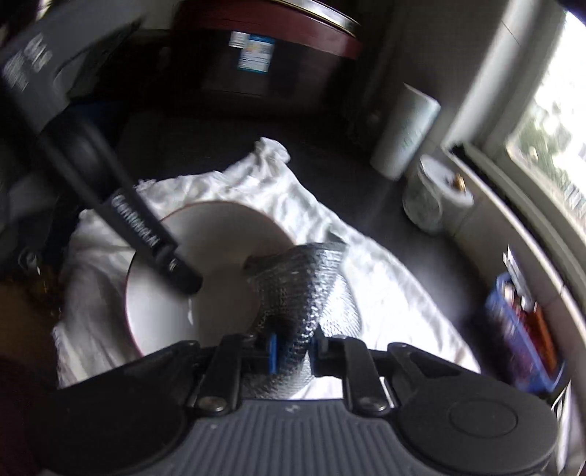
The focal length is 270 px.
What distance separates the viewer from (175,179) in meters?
0.297

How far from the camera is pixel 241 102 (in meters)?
0.432

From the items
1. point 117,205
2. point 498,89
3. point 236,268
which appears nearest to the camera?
point 117,205

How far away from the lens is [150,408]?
0.050 meters

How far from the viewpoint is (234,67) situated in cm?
36.9

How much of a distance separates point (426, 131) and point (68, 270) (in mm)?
593

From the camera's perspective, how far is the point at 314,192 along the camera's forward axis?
375 millimetres

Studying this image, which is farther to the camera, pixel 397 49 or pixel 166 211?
pixel 397 49

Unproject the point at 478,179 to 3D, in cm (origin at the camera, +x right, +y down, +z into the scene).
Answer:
(33.5, -14.4, 39.4)

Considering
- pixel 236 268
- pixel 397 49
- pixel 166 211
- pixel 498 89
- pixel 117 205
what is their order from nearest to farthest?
pixel 117 205 → pixel 236 268 → pixel 166 211 → pixel 498 89 → pixel 397 49

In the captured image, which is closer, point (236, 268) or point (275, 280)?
point (275, 280)

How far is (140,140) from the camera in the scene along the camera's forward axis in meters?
0.351

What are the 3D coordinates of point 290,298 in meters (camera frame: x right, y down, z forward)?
(-0.001, 0.017, 0.117)

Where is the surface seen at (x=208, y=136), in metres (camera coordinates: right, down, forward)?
(-0.138, -0.202, 0.404)

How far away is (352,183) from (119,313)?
381 millimetres

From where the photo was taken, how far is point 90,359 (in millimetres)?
151

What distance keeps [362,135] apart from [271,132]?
209 mm

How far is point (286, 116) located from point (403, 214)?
0.966 feet

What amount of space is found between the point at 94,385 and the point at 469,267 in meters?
0.472

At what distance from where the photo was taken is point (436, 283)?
1.067 feet

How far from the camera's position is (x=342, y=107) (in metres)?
0.538

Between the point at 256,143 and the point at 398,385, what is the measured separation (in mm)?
410
